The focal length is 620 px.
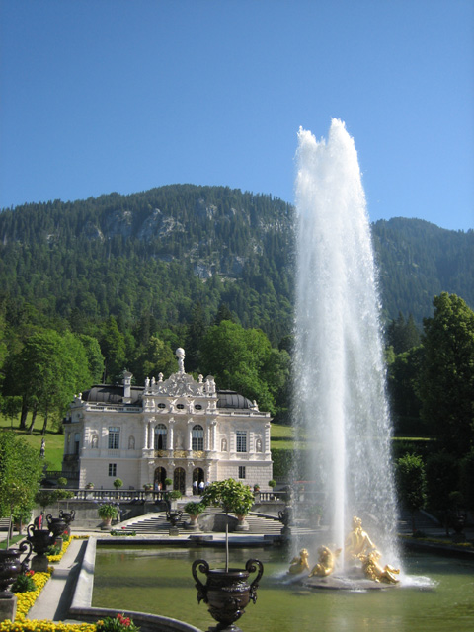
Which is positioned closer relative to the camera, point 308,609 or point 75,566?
point 308,609

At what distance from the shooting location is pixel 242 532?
3769 cm

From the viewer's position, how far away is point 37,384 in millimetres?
77562

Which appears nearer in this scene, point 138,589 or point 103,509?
point 138,589

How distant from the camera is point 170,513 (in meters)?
37.8

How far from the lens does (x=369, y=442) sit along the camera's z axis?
963 inches

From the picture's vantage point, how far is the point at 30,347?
79.4 meters

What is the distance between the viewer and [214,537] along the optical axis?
33969mm

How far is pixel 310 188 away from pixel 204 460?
3707cm

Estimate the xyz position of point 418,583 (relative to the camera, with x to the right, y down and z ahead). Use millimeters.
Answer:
(5844, 8615, 20000)

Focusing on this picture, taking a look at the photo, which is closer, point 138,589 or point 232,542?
point 138,589

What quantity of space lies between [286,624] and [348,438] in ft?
29.2

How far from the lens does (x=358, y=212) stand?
2605 cm

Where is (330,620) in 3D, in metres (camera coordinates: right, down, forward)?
(2.27, 7.42, 15.11)

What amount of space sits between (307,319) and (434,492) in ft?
57.4

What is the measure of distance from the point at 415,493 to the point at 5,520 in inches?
963

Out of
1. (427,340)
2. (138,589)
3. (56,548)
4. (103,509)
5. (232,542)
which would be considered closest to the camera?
(138,589)

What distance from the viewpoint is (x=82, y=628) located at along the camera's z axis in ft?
38.8

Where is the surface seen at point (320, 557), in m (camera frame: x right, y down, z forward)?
(2.64, 7.64, 19.61)

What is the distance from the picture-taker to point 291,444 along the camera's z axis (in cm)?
7481

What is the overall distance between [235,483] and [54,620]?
24.7 metres

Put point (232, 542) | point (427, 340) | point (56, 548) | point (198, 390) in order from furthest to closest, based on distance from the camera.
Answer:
point (198, 390) → point (427, 340) → point (232, 542) → point (56, 548)

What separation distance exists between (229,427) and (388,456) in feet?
117
